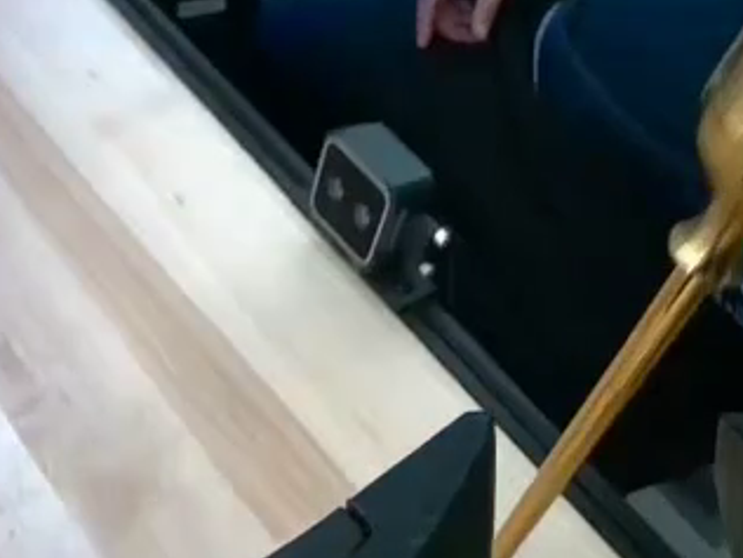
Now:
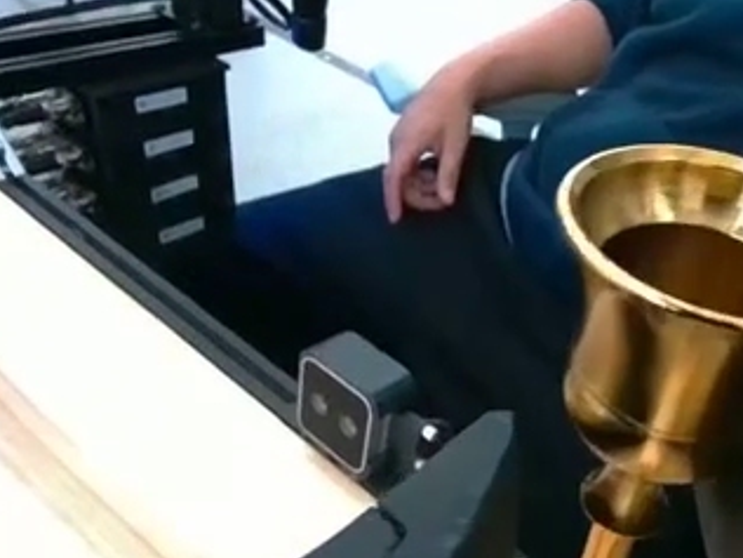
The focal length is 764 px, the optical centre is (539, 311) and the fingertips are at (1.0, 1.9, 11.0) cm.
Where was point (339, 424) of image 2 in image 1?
[353, 212]
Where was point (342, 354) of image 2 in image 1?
[368, 142]
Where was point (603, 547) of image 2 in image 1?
[669, 303]
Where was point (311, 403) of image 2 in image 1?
[327, 188]
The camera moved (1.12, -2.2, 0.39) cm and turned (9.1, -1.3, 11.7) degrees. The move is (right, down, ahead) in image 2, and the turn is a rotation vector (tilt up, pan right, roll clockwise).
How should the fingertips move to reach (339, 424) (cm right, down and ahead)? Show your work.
Same point in image 1: (353, 212)
Lens distortion: small
Without the rotation = (353, 212) rotated by (-9.1, 1.3, -11.7) degrees = (368, 371)
Shift in y = 371 - 424 = -53 px
Pixels from centre = 371 - 311 = 60 px
Depth = (focal length · move down - pixels from centre · move ahead) / shift = (764 · (-2.2) - 60 · 0.39) / (-53) = (-1680.8 - 23.4) / (-53) = -1704.2 / (-53) = 32.2 cm
Right of the camera = (x - centre x) · depth / focal length = (339 - 539) · 32.2 / 764 = -8.4 cm
Down from the camera = (y - centre y) · depth / focal length = (424 - 311) · 32.2 / 764 = 4.8 cm
Offset = (right, down, depth) - fingertips = (-8.4, 4.8, 32.2) - (1.0, 1.9, 11.0) = (-9.4, 2.9, 21.2) cm
Between the fingers? no
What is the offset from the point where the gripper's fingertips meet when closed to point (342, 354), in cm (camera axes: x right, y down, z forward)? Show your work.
Same point in image 1: (368, 142)
Lens distortion: small
Without the rotation = (368, 142) rotated by (-9.1, 1.3, -11.7) degrees = (371, 301)
Shift in y = 301 - 354 = -53 px
Pixels from centre = 301 - 311 = -10 px
Depth = (focal length · move down - pixels from centre · move ahead) / shift = (764 · (-2.2) - (-10) · 0.39) / (-53) = (-1680.8 - (-3.9)) / (-53) = -1676.9 / (-53) = 31.6 cm
Right of the camera = (x - centre x) · depth / focal length = (342 - 539) · 31.6 / 764 = -8.1 cm
Down from the camera = (y - centre y) · depth / focal length = (354 - 311) · 31.6 / 764 = 1.8 cm
Offset = (right, down, depth) - fingertips = (-8.1, 1.8, 31.6) - (1.0, 1.9, 11.0) = (-9.1, -0.1, 20.6) cm
Between the fingers? no
